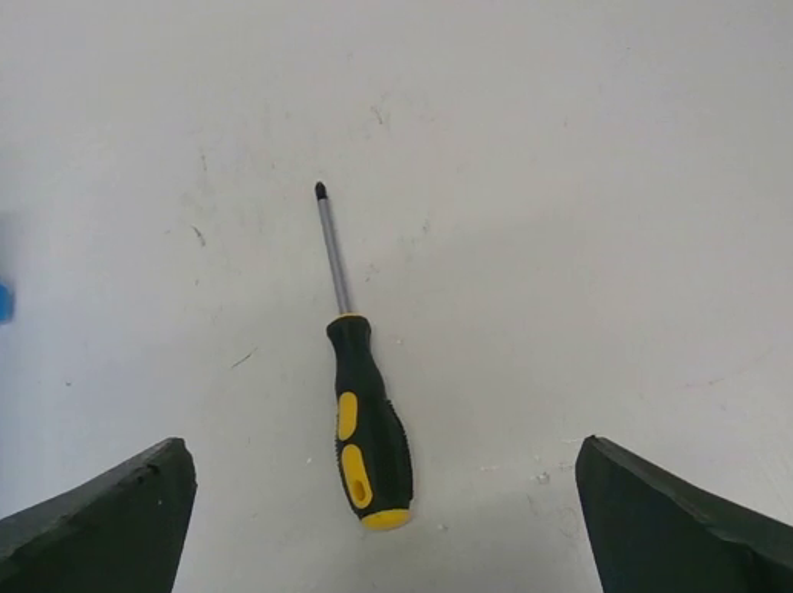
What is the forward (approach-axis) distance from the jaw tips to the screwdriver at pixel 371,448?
roughly 50 mm
